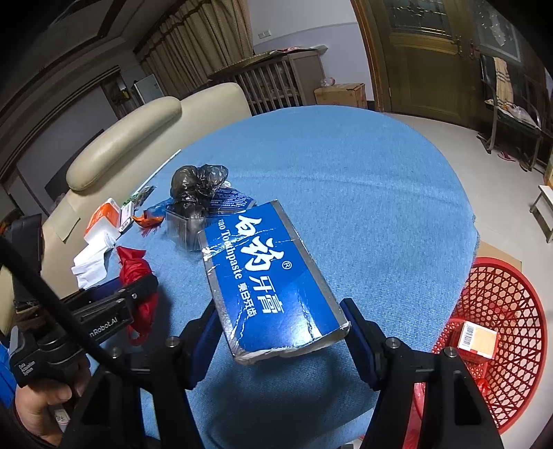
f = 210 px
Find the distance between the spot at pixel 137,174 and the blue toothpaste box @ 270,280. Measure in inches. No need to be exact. 30 in
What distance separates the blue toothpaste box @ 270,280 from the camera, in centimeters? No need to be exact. 10 cm
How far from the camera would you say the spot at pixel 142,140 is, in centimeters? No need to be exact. 59 cm
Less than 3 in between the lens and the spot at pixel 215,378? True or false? False
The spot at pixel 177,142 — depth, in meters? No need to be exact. 0.71 m
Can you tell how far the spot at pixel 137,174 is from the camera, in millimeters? 620 mm
